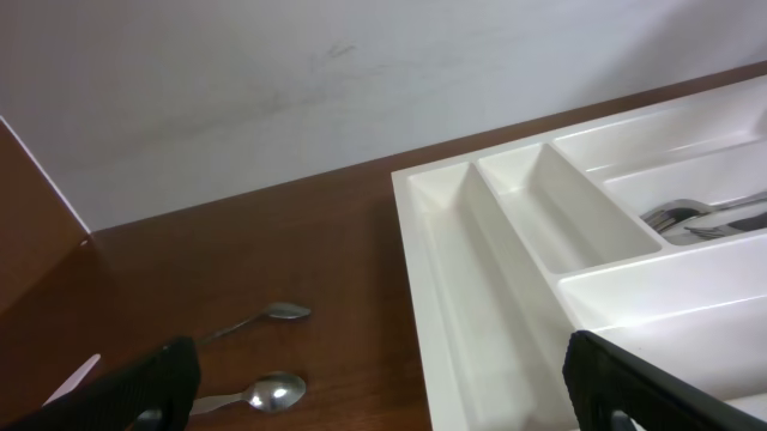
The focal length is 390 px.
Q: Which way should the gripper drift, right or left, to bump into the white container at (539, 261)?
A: right
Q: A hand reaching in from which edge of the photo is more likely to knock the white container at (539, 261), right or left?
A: right
